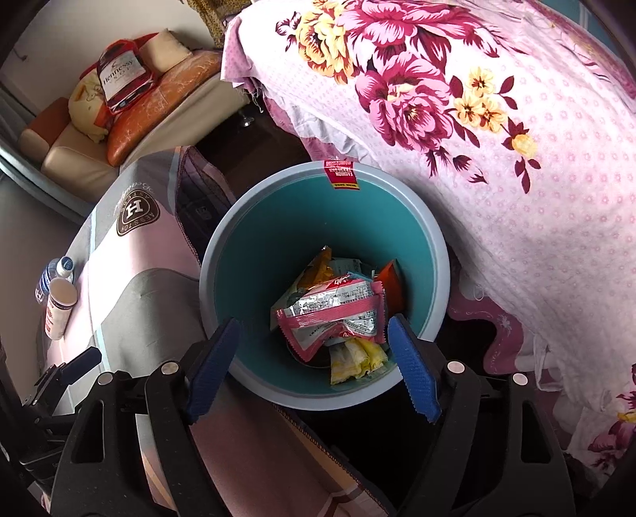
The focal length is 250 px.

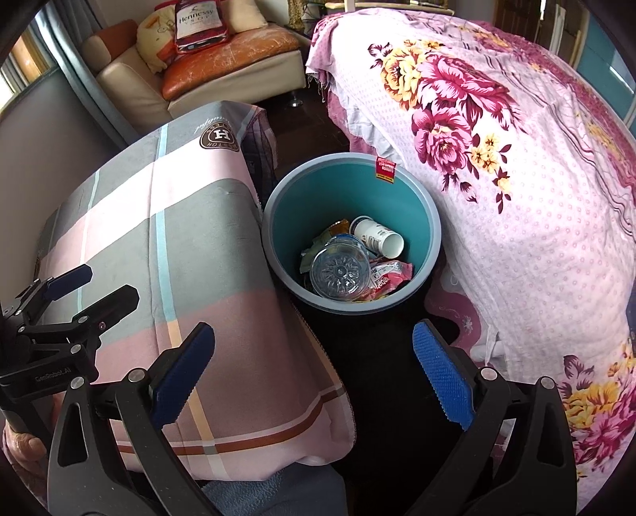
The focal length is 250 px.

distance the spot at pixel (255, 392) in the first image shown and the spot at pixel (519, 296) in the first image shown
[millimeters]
274 millimetres.
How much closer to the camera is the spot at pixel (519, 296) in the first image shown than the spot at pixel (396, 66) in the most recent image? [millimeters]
117 millimetres.
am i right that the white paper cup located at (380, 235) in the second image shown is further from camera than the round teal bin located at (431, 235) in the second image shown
Yes.
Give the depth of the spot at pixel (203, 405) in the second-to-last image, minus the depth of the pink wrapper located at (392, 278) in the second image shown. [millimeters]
-227 millimetres.
